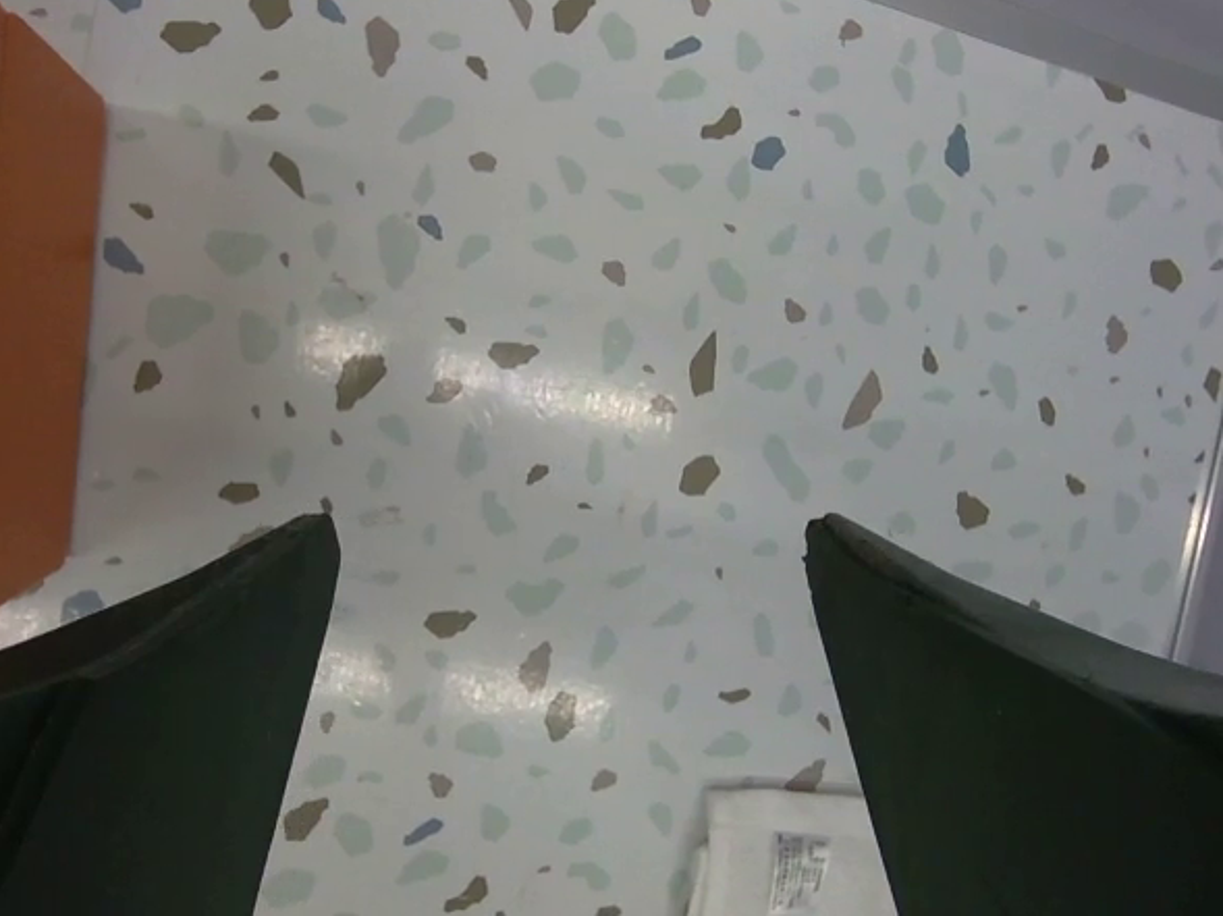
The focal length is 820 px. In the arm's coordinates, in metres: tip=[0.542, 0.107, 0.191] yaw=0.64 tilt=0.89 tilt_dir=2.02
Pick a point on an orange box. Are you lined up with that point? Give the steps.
Orange box: at (3, 131)
Where the gripper would land if lowered straight down: (471, 474)
Offset right in the picture ≈ -0.129 m
Offset up in the picture ≈ 0.093 m
Picture right, in the arm's axes = (cos(yaw), sin(yaw)) = (cos(0.64), sin(0.64)) = (0.802, 0.597)
Picture up, in the arm's axes = (-sin(yaw), cos(yaw)) = (-0.597, 0.802)
Move = offset right * picture right + offset up * picture up = -0.129 * (0.802, 0.597) + 0.093 * (-0.597, 0.802) = (-0.159, -0.002) m
New position = tip + move = (0.542, 0.107) + (-0.159, -0.002) = (0.383, 0.105) m
Length of the move = sqrt((-0.159)^2 + (-0.002)^2) = 0.159 m
Lined up (within 0.02 m)? 0.159 >= 0.02, so no
